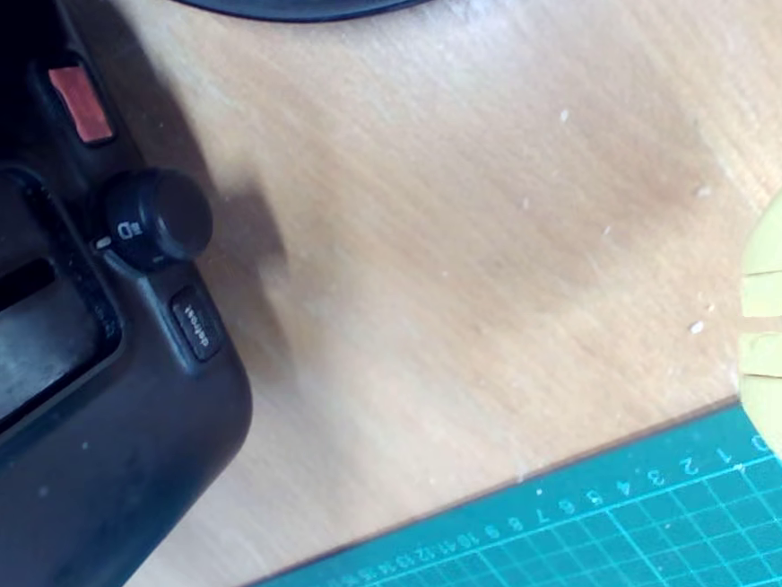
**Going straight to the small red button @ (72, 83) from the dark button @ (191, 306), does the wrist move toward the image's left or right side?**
Left

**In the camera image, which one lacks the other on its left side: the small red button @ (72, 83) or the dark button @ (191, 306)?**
The small red button

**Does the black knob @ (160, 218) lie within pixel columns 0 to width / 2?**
Yes

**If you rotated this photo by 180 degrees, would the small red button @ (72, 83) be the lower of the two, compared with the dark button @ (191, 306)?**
Yes

